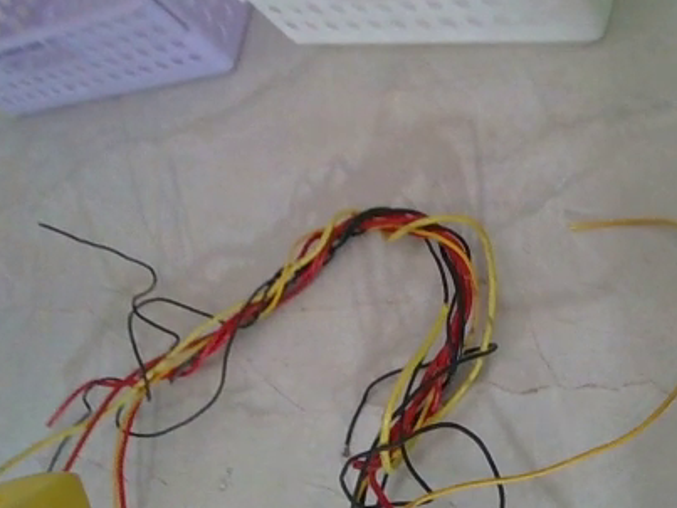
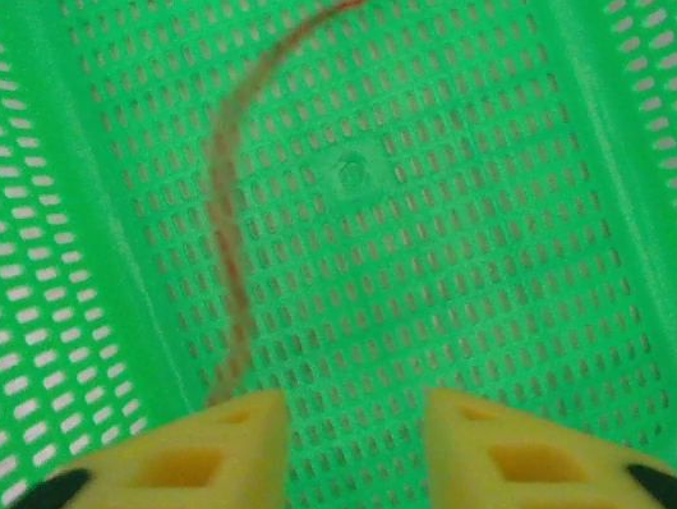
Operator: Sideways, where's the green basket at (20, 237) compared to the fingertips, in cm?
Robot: 10.3 cm to the left.
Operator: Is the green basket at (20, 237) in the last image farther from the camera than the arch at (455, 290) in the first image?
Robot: No.
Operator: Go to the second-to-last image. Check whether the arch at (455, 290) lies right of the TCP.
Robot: Yes.
